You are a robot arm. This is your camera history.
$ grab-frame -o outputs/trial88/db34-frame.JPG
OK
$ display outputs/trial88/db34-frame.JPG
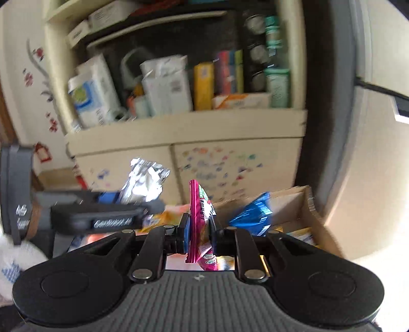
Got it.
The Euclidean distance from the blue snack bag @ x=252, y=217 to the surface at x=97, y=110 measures 37.2 centimeters.
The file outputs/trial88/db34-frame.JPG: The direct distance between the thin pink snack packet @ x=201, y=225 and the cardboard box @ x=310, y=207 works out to 25.1 centimeters.
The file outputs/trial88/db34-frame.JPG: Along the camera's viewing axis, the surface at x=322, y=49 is 27.8 centimeters out.
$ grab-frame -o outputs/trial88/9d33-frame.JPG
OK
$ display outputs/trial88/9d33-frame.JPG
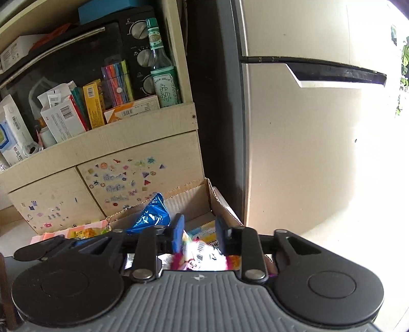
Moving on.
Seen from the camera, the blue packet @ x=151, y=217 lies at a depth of 27.4 centimeters.
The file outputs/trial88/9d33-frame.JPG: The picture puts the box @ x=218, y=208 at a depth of 32.7 centimeters.
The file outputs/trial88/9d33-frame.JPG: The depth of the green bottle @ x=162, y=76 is 33.1 centimeters.
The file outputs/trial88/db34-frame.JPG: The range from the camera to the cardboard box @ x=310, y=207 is 28.8 centimeters.
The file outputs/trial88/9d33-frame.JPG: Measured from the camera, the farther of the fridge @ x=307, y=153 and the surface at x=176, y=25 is the fridge @ x=307, y=153.
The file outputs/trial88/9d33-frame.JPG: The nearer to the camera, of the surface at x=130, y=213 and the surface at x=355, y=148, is the surface at x=130, y=213.
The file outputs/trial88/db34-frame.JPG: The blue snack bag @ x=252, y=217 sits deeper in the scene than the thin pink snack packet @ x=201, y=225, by 13.3 centimeters.
